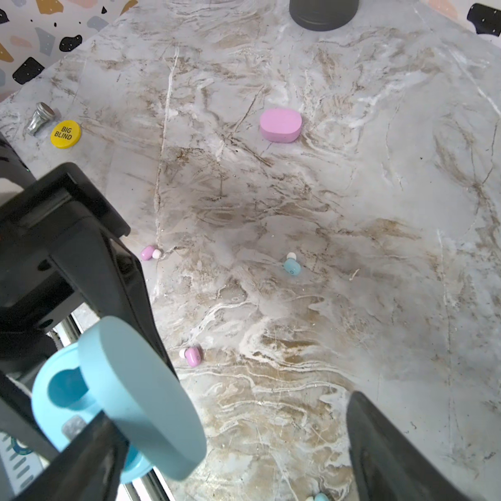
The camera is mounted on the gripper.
Seen from the wrist camera, the closed pink case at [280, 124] is offset from the fingertips by 54 millimetres right.
In the gripper's forward direction, the gap from the tips to the closed pink case measures 365 millimetres.
In the gripper's camera frame, the direction toward the closed pink case is up.
